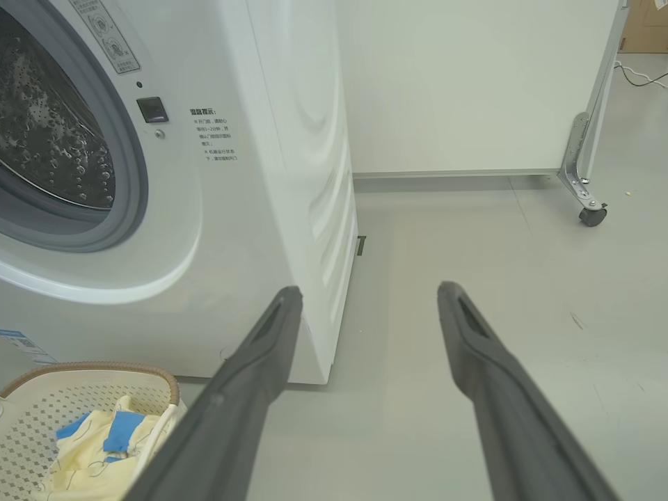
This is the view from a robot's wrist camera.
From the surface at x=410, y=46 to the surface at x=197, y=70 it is 66.5 centimetres.
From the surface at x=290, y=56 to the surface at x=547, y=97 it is 72.7 centimetres.
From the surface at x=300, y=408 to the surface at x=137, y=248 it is 34.6 centimetres.
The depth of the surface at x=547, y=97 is 79.6 centimetres.
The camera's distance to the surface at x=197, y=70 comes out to 27.6 centimetres.
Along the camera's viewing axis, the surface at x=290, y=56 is 37.7 centimetres out.
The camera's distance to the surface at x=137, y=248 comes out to 45.1 centimetres.
